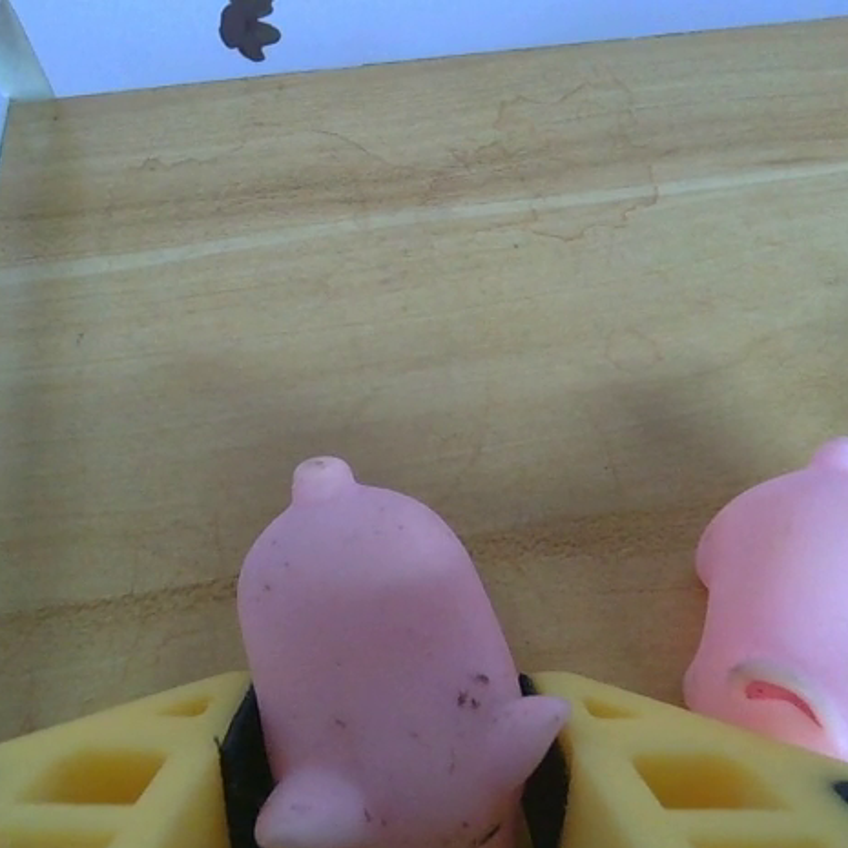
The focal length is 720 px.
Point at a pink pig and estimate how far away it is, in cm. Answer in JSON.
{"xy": [372, 677], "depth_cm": 7.4}
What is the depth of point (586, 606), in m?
0.107
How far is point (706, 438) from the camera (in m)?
0.121
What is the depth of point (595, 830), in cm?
6.1
